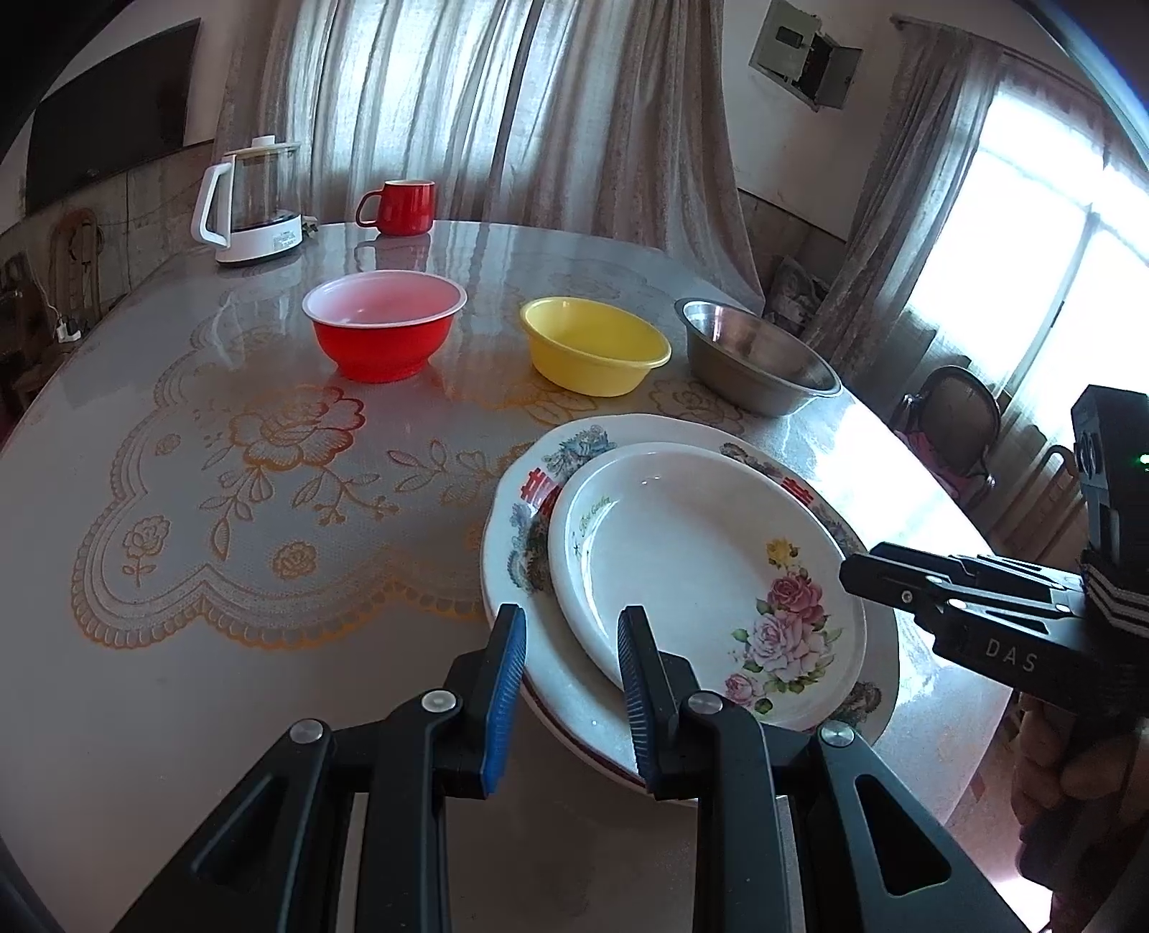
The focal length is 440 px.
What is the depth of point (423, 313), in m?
0.297
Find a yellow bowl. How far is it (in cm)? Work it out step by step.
Position in the image: (572, 357)
Edge pixels: (526, 332), (661, 365)
Size in pixels = √((661 - 526)² + (365 - 332)²) = 139 px
Physical size ≈ 9.3 cm
Depth = focal length · physical size / size in pixels = 440 · 9.3 / 139 = 29.4 cm
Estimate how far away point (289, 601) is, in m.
0.154
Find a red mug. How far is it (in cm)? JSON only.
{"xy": [404, 202], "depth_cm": 50.3}
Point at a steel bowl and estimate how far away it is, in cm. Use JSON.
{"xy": [760, 348], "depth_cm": 39.8}
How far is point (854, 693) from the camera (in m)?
0.141
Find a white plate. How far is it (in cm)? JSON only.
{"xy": [680, 532], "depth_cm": 20.4}
